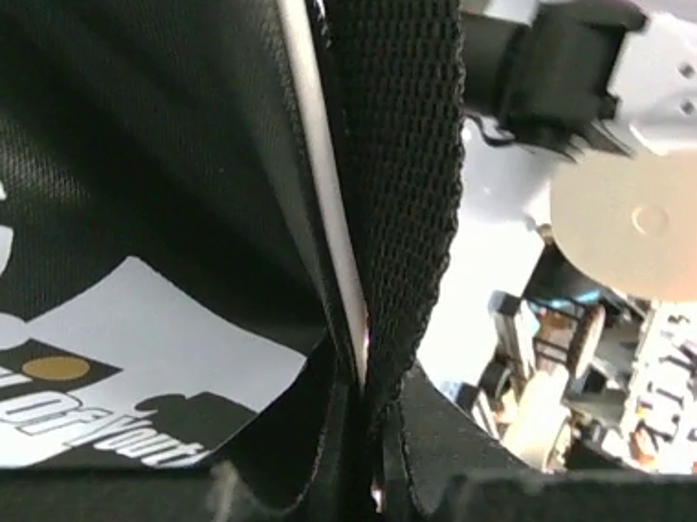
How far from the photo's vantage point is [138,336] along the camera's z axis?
254 millimetres

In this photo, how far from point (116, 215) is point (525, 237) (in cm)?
70.4

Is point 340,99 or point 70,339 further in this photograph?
point 70,339

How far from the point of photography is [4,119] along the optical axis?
8.94 inches

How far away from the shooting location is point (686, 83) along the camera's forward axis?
35.7 centimetres

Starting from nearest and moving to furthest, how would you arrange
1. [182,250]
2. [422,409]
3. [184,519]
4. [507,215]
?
[184,519], [422,409], [182,250], [507,215]

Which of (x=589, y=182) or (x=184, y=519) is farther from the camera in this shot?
(x=589, y=182)

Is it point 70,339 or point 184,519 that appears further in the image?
point 70,339

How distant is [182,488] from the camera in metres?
0.035

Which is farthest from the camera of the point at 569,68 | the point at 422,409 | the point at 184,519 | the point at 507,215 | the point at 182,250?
the point at 507,215

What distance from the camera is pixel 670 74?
1.188 ft

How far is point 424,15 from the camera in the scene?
89mm

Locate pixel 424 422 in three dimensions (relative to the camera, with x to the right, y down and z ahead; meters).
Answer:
(0.010, 0.021, 0.094)

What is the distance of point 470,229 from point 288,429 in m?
0.614

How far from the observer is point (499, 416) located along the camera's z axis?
0.994 metres

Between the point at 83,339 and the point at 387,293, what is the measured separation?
17.9 centimetres

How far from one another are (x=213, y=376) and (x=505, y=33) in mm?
287

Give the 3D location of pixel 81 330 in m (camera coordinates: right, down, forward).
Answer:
(-0.093, 0.024, 0.253)

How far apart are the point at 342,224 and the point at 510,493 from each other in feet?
0.252

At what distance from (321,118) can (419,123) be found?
0.054 feet

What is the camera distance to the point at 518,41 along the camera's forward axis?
1.397 ft

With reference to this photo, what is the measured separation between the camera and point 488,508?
34 millimetres

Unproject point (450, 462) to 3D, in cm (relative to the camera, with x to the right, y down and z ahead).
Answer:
(1.1, 2.3, 8.1)
